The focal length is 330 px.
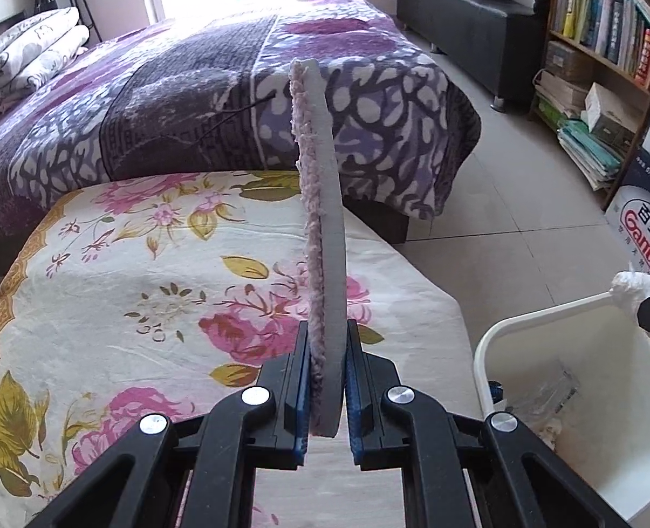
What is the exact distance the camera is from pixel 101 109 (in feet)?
1.417

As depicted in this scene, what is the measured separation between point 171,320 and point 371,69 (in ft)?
1.310

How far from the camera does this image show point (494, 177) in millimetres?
782

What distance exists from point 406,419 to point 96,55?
6.061 feet

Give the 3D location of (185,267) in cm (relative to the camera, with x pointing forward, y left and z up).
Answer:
(31.2, 13.9, -0.4)

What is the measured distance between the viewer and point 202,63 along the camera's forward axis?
477mm

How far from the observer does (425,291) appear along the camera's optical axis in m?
0.292

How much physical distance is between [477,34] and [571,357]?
117.5 centimetres

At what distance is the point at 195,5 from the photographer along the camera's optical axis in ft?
5.824

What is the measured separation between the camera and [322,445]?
0.698ft

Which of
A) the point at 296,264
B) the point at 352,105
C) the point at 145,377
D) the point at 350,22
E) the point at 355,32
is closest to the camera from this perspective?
the point at 145,377

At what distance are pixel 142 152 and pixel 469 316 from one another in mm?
607

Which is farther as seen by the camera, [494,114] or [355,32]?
[494,114]

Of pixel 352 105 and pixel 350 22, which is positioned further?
pixel 350 22

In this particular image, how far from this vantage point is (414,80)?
39.9 centimetres

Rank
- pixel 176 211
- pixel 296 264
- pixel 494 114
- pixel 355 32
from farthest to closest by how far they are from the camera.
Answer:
pixel 494 114 → pixel 355 32 → pixel 176 211 → pixel 296 264

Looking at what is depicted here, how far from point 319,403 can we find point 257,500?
15.6 cm

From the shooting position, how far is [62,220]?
15.60 inches

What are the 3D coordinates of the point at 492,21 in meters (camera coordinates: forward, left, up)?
(0.790, -0.564, 0.810)

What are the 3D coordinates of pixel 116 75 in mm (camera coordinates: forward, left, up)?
(557, 477, 422)

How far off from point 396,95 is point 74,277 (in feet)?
1.546

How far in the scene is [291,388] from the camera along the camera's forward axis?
8.3 centimetres

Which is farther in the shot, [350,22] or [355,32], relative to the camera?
[350,22]
